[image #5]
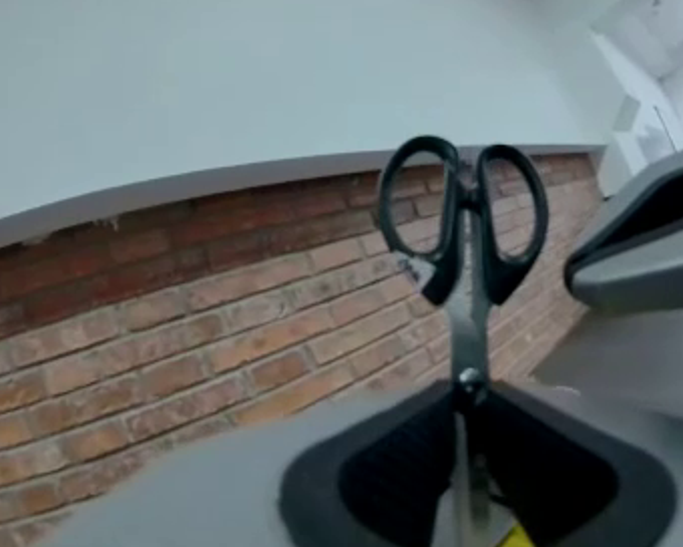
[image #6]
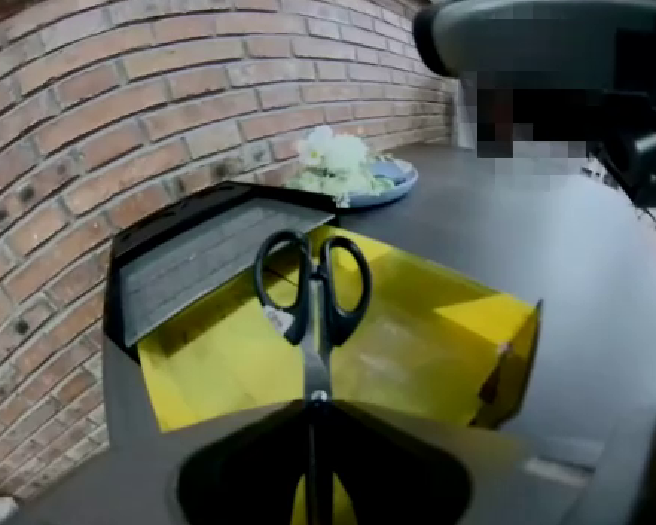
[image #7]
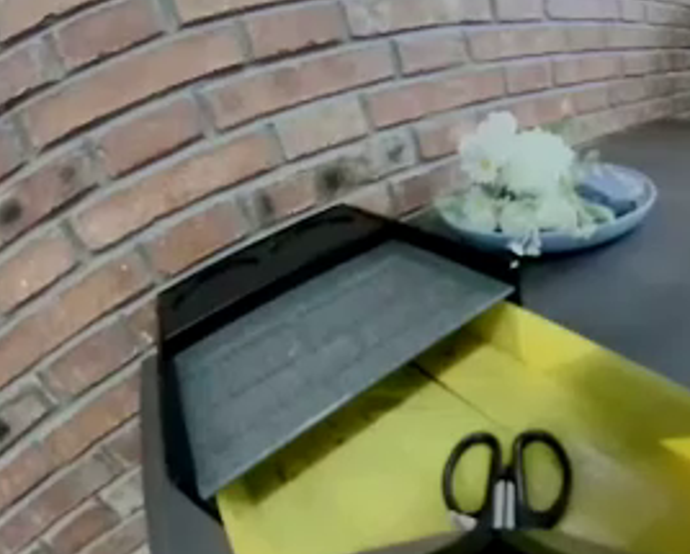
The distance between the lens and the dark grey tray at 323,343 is 235 mm.
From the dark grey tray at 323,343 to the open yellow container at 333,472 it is 76 mm.
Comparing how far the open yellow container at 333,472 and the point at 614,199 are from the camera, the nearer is the open yellow container at 333,472.
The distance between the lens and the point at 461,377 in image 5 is 104 mm.
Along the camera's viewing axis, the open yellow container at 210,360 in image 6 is 156 mm out.
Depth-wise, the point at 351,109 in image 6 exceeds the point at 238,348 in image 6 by 471 mm.
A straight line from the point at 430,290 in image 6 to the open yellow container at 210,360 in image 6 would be 185 mm long.
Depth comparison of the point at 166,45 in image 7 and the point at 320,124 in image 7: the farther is the point at 320,124 in image 7.
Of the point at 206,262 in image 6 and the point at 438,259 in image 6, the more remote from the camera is the point at 438,259 in image 6.
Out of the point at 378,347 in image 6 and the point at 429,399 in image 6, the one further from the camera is the point at 378,347 in image 6.
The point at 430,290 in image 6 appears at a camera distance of 169 mm.
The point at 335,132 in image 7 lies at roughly 504 mm from the camera.
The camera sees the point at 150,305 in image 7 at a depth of 470 mm.
